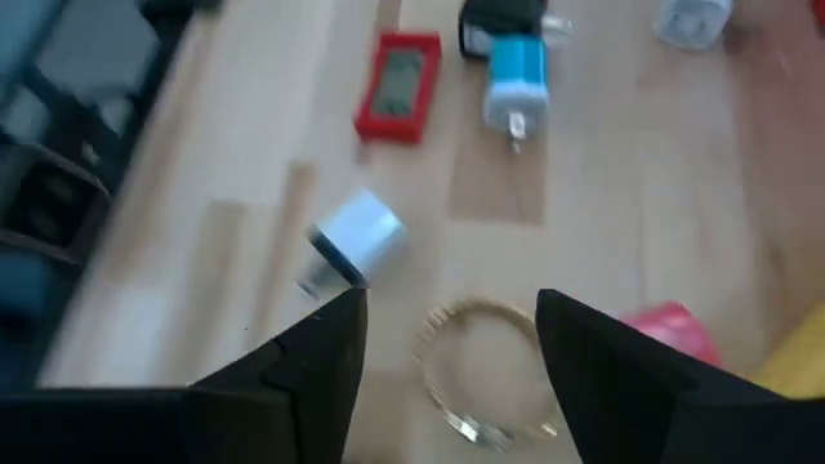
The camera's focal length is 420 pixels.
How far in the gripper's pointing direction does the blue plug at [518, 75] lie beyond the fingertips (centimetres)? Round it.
11 centimetres

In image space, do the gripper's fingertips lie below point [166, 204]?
yes

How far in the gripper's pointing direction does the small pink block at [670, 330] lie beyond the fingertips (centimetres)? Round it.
3 centimetres

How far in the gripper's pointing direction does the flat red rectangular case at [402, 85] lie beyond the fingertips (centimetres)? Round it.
14 centimetres

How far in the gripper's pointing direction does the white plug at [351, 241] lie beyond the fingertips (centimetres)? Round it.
7 centimetres

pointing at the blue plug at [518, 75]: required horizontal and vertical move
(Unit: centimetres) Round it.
right: 4 centimetres and up: 6 centimetres

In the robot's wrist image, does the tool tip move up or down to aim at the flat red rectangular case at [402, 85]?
up

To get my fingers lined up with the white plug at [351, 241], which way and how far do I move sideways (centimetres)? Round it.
left: 4 centimetres

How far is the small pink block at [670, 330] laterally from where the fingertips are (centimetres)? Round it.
right: 8 centimetres

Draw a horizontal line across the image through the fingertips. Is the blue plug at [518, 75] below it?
no

